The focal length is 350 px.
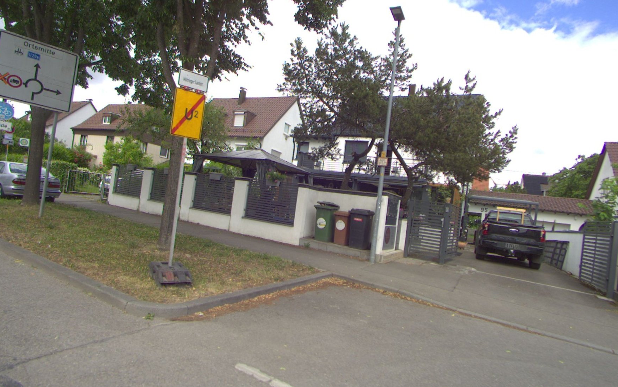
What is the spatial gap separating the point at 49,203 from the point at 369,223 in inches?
453

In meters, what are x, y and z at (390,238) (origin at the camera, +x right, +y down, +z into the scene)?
(2.22, 1.17, 9.47)

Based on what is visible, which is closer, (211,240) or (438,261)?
(211,240)

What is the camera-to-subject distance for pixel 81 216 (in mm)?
10010

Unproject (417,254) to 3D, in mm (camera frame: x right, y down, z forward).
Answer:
(3606, 1933, 11594)

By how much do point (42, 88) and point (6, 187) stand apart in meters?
4.14

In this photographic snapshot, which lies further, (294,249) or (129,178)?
(129,178)

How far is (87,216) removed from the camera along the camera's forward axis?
10314 millimetres

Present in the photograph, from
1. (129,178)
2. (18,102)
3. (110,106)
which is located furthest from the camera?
(110,106)

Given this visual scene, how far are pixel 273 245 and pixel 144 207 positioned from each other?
23.1ft

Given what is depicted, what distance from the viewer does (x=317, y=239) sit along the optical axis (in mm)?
10056

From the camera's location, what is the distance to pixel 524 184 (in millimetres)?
58866

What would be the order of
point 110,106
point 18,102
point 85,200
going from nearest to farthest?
1. point 18,102
2. point 85,200
3. point 110,106

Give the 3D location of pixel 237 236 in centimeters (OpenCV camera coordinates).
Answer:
(-219, 126, 1063)

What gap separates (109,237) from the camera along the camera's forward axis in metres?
7.52

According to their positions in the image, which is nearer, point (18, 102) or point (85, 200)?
point (18, 102)

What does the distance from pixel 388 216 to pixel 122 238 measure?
6384 millimetres

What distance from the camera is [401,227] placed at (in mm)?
10229

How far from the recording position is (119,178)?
49.6 ft

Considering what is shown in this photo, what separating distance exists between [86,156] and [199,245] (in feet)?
120

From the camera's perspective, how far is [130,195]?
15.1 metres

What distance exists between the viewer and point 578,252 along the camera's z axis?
11.2 m

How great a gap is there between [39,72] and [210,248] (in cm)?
603
